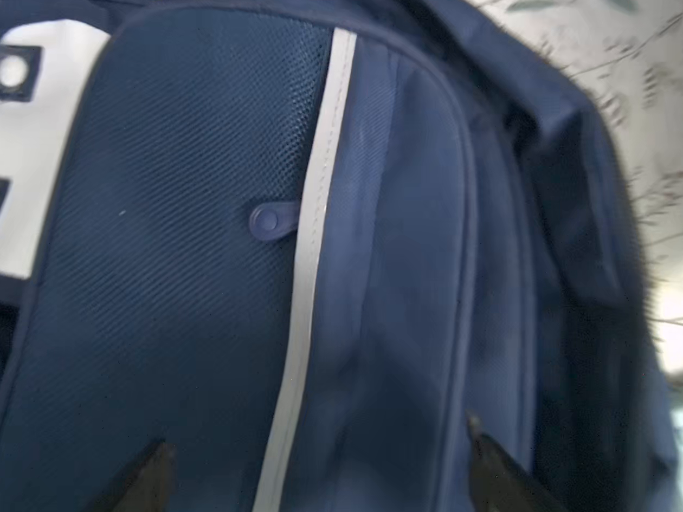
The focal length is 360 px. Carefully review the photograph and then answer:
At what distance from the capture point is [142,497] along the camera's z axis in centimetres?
7.9

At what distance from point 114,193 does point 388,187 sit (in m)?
0.099

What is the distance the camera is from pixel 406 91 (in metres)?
0.133

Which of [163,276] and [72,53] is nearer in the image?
[163,276]

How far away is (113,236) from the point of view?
0.411ft

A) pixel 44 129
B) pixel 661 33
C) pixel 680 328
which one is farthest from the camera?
pixel 661 33

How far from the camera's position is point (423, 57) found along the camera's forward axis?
5.26 inches

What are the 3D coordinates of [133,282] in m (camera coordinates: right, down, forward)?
(-0.074, 0.009, 0.124)

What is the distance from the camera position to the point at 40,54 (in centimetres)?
15.1

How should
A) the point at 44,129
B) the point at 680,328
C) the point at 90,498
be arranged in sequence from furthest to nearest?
the point at 680,328 → the point at 44,129 → the point at 90,498

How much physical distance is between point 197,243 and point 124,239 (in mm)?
26

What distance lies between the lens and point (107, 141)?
0.130 meters

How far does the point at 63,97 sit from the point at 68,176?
0.155 ft

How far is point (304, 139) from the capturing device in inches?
5.19

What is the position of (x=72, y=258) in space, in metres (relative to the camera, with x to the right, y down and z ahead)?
(-0.096, 0.001, 0.124)

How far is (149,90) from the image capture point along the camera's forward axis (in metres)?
0.134

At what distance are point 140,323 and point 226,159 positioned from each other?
0.062m

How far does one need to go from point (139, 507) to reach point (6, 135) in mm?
157

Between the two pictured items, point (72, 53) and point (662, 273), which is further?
point (662, 273)

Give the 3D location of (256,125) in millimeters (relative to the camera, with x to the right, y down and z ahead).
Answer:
(-32, -45, 132)

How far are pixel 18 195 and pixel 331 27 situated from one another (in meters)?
0.143

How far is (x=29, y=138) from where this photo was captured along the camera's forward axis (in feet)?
0.478
